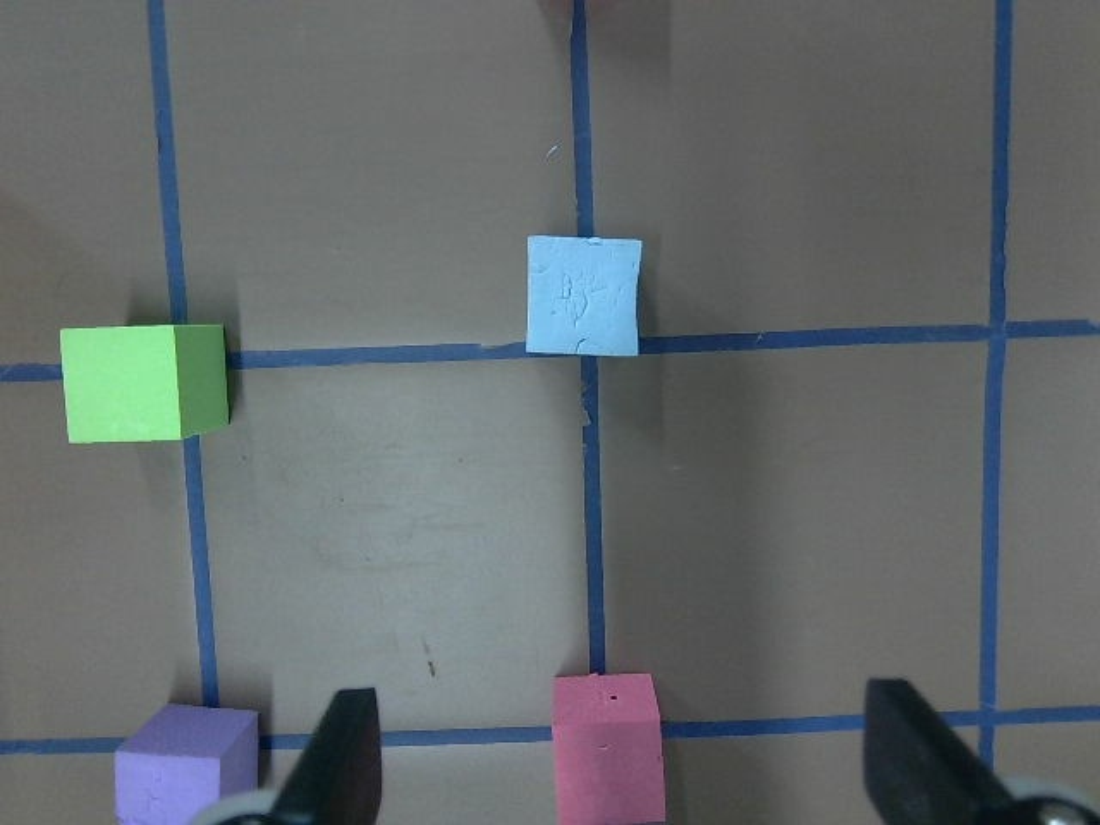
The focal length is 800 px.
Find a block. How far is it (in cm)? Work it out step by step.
Position in the image: (581, 279)
Opposite edges: (580, 353), (584, 238)
Apparent size = √((584 − 580)² + (353 − 238)²) = 115 px
Actual size ≈ 5.9 cm
Depth = focal length × actual size ÷ apparent size = 800 × 5.9 ÷ 115 = 41.0 cm
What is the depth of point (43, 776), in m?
0.500
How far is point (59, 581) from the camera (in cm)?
48.7
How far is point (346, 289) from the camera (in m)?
0.467
